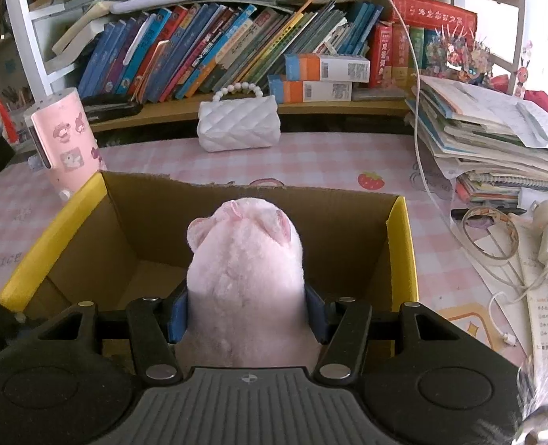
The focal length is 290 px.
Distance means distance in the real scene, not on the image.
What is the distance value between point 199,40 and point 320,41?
0.22 m

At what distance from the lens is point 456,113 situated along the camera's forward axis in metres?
0.28

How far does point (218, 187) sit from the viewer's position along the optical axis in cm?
20.1

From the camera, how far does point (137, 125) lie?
496 millimetres

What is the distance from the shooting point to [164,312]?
0.290 feet

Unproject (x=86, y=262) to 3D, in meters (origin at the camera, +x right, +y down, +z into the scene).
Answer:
(-0.156, 0.035, 0.212)

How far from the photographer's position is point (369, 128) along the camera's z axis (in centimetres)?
51.9

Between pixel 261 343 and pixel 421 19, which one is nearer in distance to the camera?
pixel 261 343

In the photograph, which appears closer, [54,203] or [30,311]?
[30,311]

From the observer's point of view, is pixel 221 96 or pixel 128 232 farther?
pixel 221 96

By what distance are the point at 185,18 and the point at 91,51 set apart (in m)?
0.22

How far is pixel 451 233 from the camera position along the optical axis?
1.018 ft

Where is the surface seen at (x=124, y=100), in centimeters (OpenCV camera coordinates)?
(-29.3, -24.4, 49.9)

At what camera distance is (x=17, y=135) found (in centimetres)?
46.6

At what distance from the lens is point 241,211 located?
119 millimetres

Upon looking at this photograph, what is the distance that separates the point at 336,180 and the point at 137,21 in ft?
1.50

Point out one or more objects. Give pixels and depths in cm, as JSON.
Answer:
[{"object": "white quilted handbag", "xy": [238, 127], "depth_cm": 41.8}, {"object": "pink checked tablecloth", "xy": [337, 158], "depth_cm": 42.9}, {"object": "pink plush toy", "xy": [246, 269], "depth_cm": 10.6}, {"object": "open cardboard box", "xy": [401, 230], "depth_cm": 16.7}]

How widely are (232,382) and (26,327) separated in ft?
0.42
